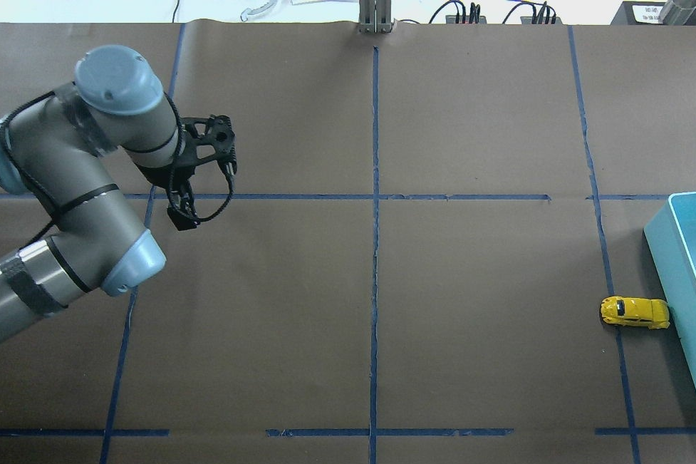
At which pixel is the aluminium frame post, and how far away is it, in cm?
(374, 16), 99.0 cm
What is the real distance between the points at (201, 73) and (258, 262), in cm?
41.9
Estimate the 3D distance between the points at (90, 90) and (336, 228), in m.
0.443
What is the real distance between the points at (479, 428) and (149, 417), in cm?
50.5
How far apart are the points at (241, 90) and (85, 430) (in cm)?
65.2
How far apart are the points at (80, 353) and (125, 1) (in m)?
0.875
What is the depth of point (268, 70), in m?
0.993
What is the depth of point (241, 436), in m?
0.752
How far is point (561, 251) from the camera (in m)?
0.864
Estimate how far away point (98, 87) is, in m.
0.507
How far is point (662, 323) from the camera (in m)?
0.800
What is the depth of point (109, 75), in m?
0.512
